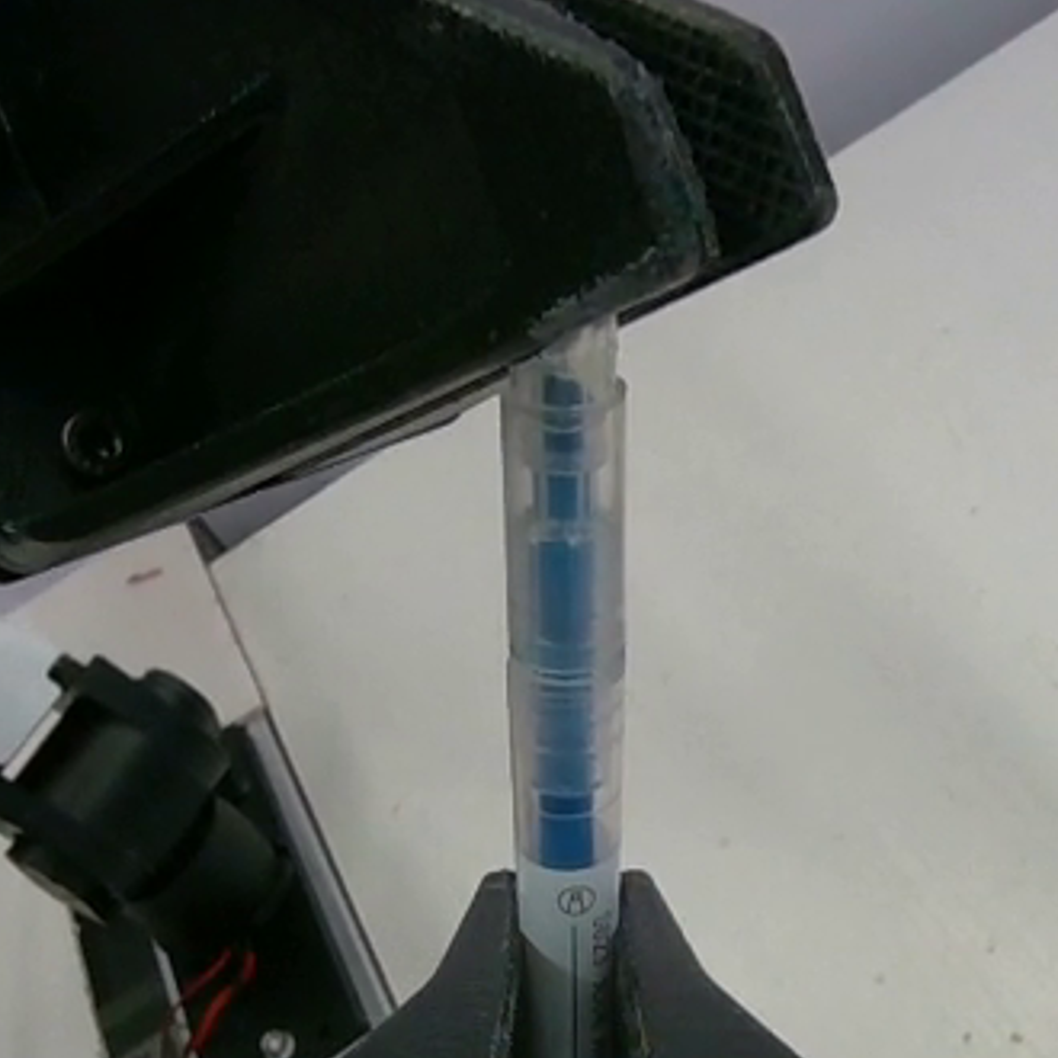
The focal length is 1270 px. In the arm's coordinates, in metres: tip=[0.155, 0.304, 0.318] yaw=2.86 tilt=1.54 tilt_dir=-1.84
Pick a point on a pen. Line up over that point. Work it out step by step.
Pen: at (565, 665)
Going straight down, the gripper lands at: (577, 866)
Gap right in the image ≈ 0.017 m
Gap up in the image ≈ -0.011 m (measured parallel to the ground, though from here the point appears above the landing spot)
Image right, in the arm's axes = (cos(yaw), sin(yaw)) = (cos(2.86), sin(2.86)) = (-0.961, 0.278)
Image up, in the arm's axes = (-sin(yaw), cos(yaw)) = (-0.278, -0.961)
Move = gap right × image right + gap up × image up = 0.017 × (-0.961, 0.278) + (-0.011) × (-0.278, -0.961) = (-0.013, 0.015) m
Target = tip + move = (0.155, 0.304) + (-0.013, 0.015) = (0.142, 0.319) m
Distance to move = √((-0.013)² + 0.015²) = 0.01985 m
Lined up before moving (within 0.02 m)? 0.01985 < 0.02, so yes
